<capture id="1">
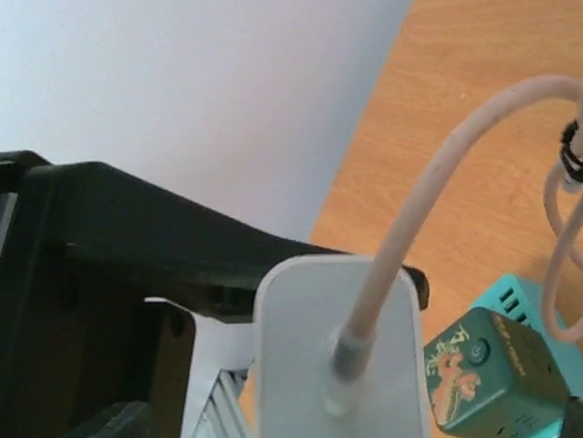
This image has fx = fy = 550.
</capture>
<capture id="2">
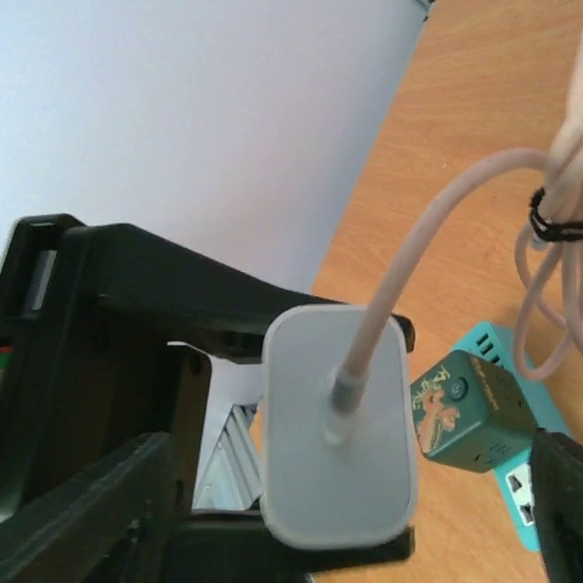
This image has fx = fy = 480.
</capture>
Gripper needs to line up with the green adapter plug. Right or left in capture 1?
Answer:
right
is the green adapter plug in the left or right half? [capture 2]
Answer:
right
